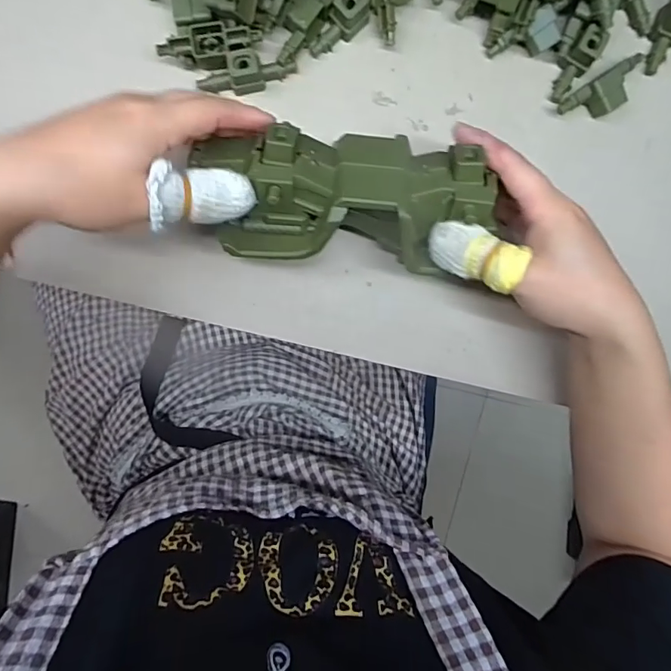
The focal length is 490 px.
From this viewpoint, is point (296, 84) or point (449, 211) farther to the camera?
point (296, 84)

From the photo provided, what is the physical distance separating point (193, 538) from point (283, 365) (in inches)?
10.20

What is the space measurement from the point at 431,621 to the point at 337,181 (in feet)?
0.80

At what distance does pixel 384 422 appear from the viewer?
53.1 cm

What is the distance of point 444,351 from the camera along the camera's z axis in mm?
365

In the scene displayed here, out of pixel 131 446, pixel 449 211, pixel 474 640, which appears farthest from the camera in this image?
pixel 131 446

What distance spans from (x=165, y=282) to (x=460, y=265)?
0.668 feet

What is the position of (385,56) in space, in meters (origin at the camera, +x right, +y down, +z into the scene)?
(0.035, -0.196, 0.341)

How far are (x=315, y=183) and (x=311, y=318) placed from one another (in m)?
0.11

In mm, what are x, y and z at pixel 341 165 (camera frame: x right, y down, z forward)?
(3, -101, 289)

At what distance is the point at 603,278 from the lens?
26.8cm

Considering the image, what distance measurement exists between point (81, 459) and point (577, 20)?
617 mm

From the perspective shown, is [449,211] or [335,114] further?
[335,114]

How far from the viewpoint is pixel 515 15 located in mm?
320

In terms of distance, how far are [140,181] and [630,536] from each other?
0.39 m

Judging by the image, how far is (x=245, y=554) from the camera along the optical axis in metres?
0.27

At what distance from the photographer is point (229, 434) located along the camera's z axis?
466mm

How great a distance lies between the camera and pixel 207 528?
0.27 metres

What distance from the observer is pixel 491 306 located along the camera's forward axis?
1.192 feet

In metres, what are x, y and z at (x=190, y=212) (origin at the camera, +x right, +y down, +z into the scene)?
(-0.078, -0.066, 0.261)

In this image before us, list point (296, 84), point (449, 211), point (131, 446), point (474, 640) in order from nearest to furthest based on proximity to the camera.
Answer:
point (474, 640) < point (449, 211) < point (296, 84) < point (131, 446)

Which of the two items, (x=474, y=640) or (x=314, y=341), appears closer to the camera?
(x=474, y=640)

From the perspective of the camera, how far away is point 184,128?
0.831 feet
